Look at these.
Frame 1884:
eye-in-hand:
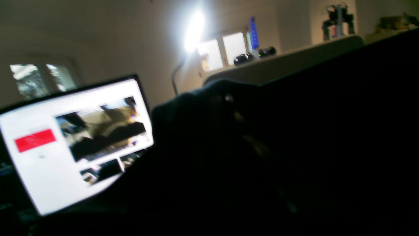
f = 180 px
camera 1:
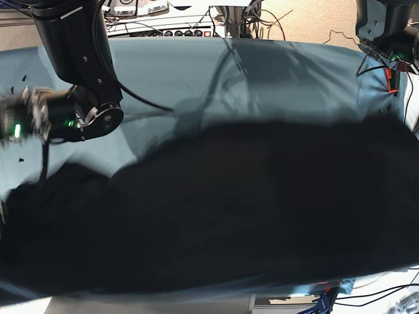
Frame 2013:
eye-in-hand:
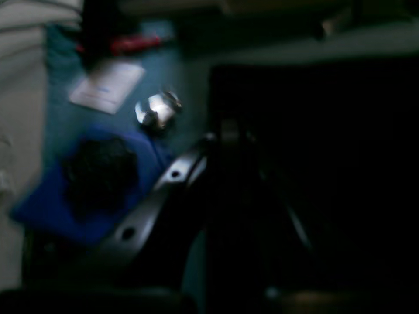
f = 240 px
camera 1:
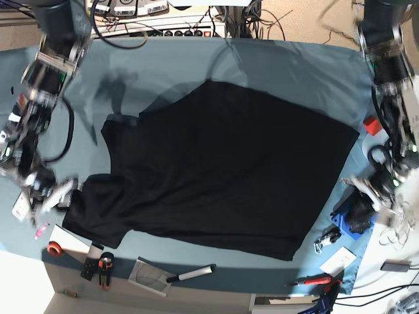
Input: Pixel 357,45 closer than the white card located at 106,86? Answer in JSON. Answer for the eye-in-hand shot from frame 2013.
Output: {"estimate": false}
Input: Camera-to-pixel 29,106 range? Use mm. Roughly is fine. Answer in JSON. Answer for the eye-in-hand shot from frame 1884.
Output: {"estimate_mm": 503}
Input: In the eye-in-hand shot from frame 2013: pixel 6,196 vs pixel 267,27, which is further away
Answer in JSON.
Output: {"estimate": "pixel 267,27"}
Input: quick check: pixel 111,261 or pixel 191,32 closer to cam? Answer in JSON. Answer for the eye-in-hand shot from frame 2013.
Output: {"estimate": "pixel 111,261"}
